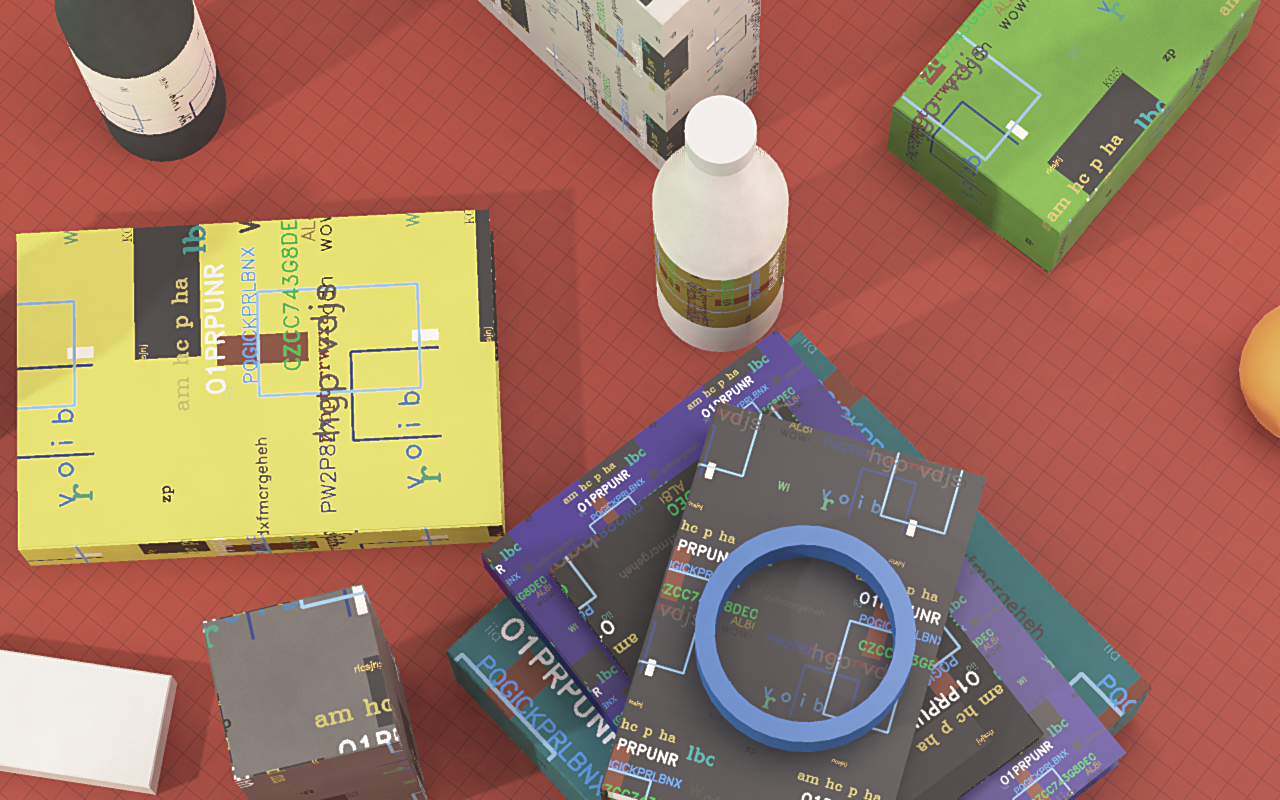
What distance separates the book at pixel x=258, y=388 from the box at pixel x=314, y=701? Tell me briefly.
~0.8 ft
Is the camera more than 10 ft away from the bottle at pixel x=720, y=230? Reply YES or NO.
NO.
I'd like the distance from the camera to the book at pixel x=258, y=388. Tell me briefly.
5.7 ft or so.
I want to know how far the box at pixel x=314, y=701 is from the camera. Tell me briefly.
It's about 5.0 ft away.
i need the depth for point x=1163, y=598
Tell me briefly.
I'd say 5.7 ft.
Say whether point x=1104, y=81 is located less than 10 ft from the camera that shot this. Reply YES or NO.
YES.
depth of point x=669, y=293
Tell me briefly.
Roughly 5.6 ft.
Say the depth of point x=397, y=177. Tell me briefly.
The depth is 5.9 ft.
